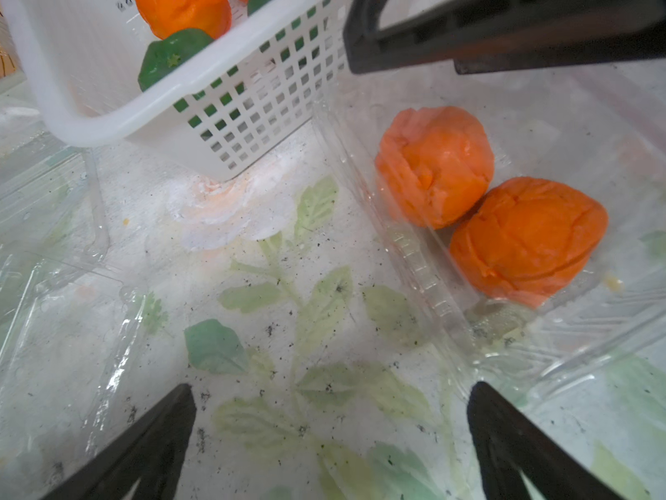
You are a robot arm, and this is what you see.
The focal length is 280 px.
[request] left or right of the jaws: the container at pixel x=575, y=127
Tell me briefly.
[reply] Looks like right.
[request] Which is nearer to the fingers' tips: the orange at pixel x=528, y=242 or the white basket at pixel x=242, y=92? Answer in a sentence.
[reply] The orange is nearer.
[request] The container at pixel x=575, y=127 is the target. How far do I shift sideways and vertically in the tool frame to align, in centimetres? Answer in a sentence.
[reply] Shift 16.1 cm to the right and 6.7 cm up.
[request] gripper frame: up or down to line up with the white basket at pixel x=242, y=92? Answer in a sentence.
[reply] It's up in the gripper's frame.
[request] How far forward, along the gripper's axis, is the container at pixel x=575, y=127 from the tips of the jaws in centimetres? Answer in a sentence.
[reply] It's 13.7 cm.
